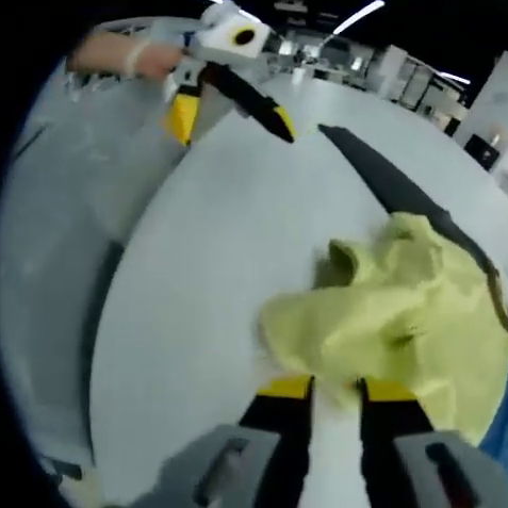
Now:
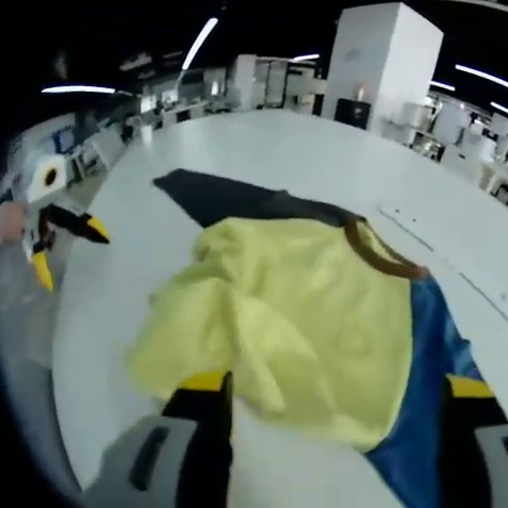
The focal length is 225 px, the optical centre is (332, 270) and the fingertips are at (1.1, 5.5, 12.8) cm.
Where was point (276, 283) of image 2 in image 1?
[447, 296]
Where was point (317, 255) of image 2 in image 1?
[471, 287]
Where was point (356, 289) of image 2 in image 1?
[485, 329]
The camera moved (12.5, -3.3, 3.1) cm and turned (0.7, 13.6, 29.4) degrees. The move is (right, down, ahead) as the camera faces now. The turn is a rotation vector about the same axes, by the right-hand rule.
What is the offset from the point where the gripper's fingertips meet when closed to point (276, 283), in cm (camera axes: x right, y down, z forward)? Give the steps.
Match in image 1: (447, 296)
Lens distortion: too large to triangulate
Depth ≈ 21.6 cm
Right of the camera = (x - centre x) · depth / focal length = (276 - 332) · 21.6 / 225 = -5.4 cm
Down from the camera = (y - centre y) · depth / focal length = (283 - 270) · 21.6 / 225 = 1.2 cm
From the fingertips = (right, down, depth) - fingertips = (-5.4, 1.2, 21.6) - (1.1, 5.5, 12.8) = (-6.5, -4.3, 8.8) cm
Between the fingers? no
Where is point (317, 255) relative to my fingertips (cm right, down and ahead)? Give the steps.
Match in image 1: (471, 287)
Lens distortion: too large to triangulate
Depth ≈ 25.9 cm
Right of the camera = (x - centre x) · depth / focal length = (317 - 332) · 25.9 / 225 = -1.7 cm
Down from the camera = (y - centre y) · depth / focal length = (255 - 270) · 25.9 / 225 = -1.7 cm
From the fingertips = (right, down, depth) - fingertips = (-1.7, -1.7, 25.9) - (1.1, 5.5, 12.8) = (-2.8, -7.2, 13.1) cm
Between the fingers? no
